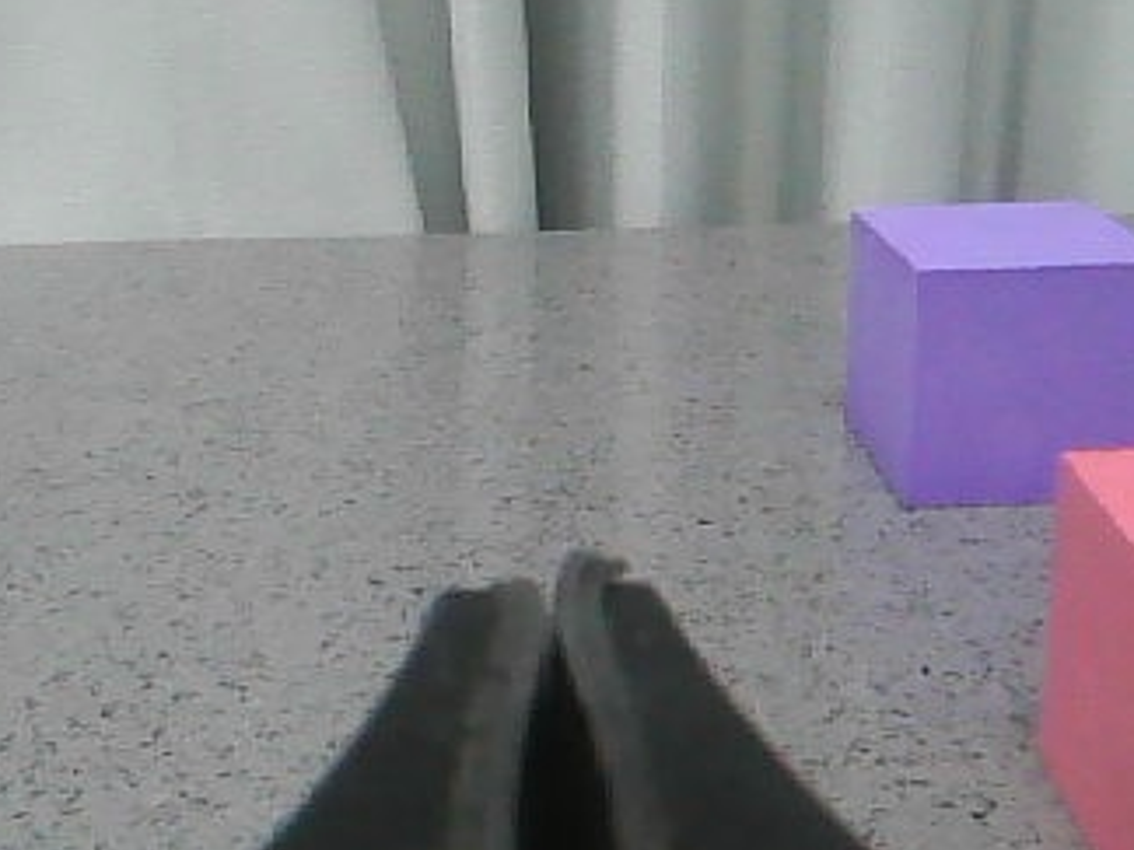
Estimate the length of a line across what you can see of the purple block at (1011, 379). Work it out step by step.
Physical size ≈ 7.8 cm
Opposite edges: (1011, 204), (1011, 501)
Size in pixels = 501 − 204 = 297 px
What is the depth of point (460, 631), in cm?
10.9
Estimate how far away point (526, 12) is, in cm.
66.2
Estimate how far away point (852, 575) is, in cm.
37.7
